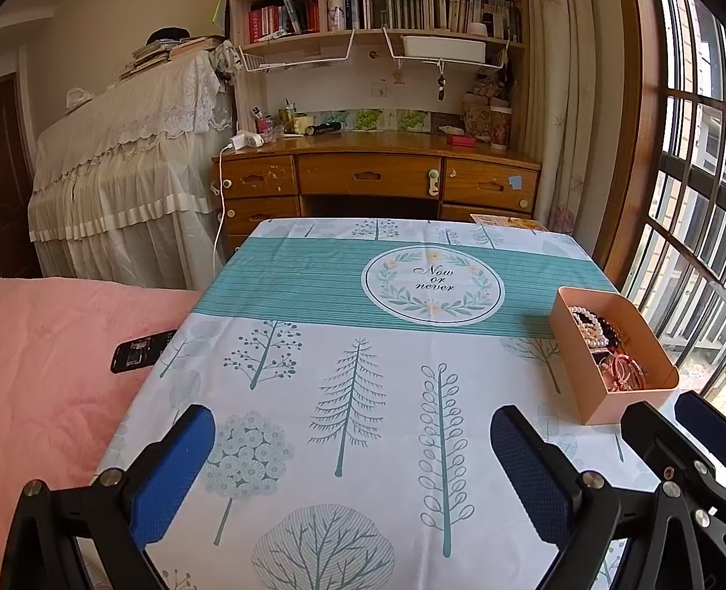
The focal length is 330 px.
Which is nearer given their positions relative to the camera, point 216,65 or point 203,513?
point 203,513

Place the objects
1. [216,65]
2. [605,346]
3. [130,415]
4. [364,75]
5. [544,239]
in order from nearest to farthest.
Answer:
1. [130,415]
2. [605,346]
3. [544,239]
4. [216,65]
5. [364,75]

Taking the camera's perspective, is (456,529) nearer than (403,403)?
Yes

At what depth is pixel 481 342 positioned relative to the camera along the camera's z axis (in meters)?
0.353

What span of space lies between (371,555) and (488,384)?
196mm

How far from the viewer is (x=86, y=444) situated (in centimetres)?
34.3

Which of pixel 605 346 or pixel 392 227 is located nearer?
pixel 605 346

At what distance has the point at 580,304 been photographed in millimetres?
370

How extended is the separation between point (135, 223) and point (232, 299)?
1135 millimetres

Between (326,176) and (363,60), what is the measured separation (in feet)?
2.361

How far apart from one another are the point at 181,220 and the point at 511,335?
1.227m

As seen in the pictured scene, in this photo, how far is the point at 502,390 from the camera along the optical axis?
0.969ft

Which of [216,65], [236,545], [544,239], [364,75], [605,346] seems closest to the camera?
[236,545]

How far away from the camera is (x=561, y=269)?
0.489 metres

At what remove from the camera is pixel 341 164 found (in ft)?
3.454

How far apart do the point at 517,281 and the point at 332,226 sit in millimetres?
350

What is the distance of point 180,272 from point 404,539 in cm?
140.9

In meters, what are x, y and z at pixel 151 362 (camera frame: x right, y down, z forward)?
(-0.392, 0.121, 0.506)

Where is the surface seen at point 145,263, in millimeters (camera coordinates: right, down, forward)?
(-1004, -161, 1275)

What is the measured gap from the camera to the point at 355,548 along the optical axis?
180 millimetres

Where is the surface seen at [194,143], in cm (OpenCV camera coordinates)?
(-67.4, -62.9, 110.4)

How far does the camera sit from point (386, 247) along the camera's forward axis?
0.545 m

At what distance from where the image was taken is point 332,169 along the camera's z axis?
42.06 inches
